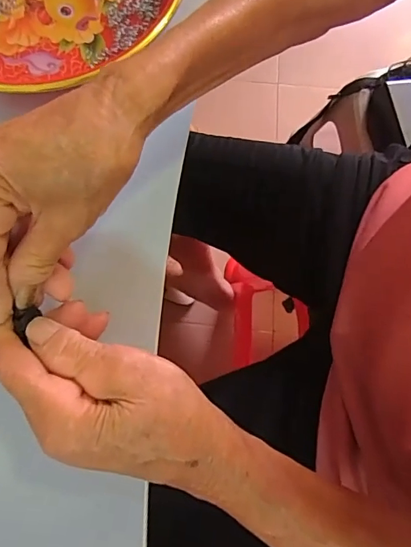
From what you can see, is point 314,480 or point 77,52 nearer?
point 314,480

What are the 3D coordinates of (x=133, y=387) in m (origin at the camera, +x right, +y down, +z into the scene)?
(-0.034, 0.050, 0.221)

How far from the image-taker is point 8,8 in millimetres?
301

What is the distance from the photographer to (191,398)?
238mm

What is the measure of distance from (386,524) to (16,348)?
0.697ft

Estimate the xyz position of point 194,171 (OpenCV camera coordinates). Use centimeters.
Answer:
(-1.3, -11.6, 48.8)

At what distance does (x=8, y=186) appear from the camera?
0.594 ft

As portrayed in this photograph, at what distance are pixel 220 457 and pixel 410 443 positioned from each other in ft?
0.477

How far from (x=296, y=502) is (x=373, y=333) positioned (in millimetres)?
127

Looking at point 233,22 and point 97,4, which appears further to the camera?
point 97,4

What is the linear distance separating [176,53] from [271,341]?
867 mm

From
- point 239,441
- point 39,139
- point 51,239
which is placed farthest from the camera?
point 239,441

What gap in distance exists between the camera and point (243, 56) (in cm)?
23.9

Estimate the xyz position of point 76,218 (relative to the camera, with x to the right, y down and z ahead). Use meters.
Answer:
(-0.059, -0.026, 0.201)

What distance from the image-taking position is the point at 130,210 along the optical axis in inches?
11.47

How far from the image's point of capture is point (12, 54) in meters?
0.299

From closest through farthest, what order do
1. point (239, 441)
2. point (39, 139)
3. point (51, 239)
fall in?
point (39, 139) → point (51, 239) → point (239, 441)

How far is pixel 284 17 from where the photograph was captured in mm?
235

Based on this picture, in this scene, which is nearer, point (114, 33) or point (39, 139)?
point (39, 139)

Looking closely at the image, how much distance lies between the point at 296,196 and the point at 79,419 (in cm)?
34.6

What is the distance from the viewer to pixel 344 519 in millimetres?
264

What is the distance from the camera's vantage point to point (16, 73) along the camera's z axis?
0.979ft

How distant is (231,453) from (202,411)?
2.4cm
